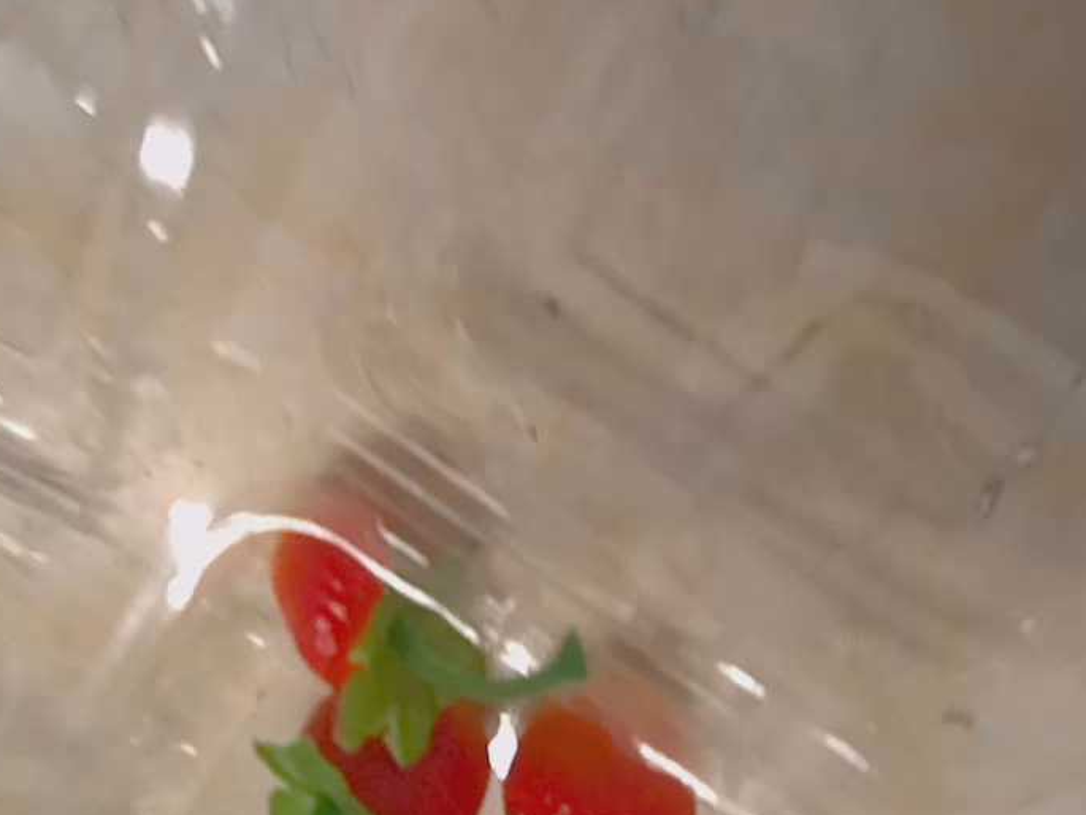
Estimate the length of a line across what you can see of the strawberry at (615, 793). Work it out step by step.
Physical span ≈ 2.4 cm
Edge pixels: (510, 767), (696, 813)
Span in the image = √((696 − 510)² + (813 − 767)²) = 192 px
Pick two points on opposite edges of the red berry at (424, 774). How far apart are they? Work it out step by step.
Physical span ≈ 2.0 cm
Edge pixels: (339, 771), (490, 778)
Span in the image = √((490 − 339)² + (778 − 771)²) = 151 px
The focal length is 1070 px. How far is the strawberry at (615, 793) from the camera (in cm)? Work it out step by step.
Depth = focal length × physical span ÷ span in the image = 1070 × 2.4 ÷ 192 = 13.4 cm
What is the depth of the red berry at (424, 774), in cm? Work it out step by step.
Depth = focal length × physical span ÷ span in the image = 1070 × 2.0 ÷ 151 = 14.2 cm
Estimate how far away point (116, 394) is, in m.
0.149
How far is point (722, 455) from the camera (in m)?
0.140
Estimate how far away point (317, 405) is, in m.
0.146
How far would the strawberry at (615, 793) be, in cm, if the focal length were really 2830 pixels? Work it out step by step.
Depth = focal length × physical span ÷ span in the image = 2830 × 2.4 ÷ 192 = 35.4 cm
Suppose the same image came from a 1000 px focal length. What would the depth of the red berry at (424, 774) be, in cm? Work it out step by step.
Depth = focal length × physical span ÷ span in the image = 1000 × 2.0 ÷ 151 = 13.2 cm
